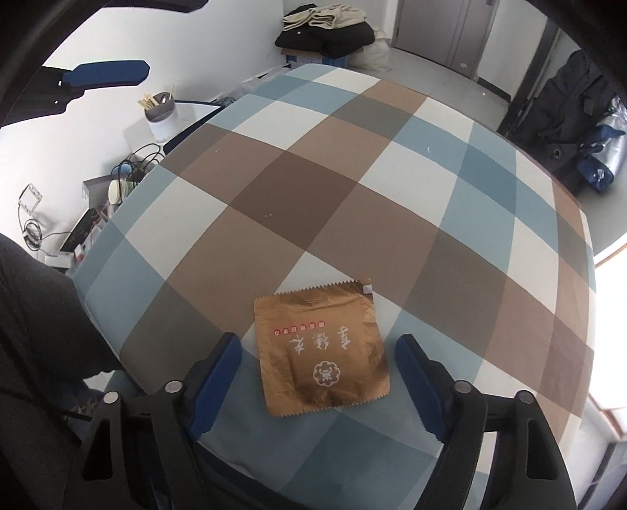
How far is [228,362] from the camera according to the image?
0.10 meters

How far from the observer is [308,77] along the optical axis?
225 mm

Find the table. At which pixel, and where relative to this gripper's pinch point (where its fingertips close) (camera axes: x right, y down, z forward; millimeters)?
(353, 188), offset (22, -92, 25)

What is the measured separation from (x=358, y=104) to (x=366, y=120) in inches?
1.22

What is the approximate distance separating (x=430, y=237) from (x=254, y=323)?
0.12 meters

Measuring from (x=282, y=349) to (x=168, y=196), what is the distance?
0.463 feet

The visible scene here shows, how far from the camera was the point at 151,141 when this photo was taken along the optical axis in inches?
25.26

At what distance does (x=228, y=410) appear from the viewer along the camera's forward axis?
0.339 feet

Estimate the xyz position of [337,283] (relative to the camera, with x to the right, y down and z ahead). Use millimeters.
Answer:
(10, 6, 129)

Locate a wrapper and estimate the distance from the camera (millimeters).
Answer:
(322, 351), 113 millimeters

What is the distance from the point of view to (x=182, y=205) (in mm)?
149

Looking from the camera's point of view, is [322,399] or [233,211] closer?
[322,399]

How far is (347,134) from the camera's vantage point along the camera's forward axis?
0.18 meters

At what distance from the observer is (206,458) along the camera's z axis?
92 mm

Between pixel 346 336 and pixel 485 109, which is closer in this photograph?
pixel 346 336

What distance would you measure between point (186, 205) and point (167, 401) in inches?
5.25

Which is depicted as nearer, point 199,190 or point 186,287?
point 186,287

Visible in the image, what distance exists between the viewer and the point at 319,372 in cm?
10.9

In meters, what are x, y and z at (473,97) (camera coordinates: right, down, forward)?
(1.096, -1.244, 1.115)
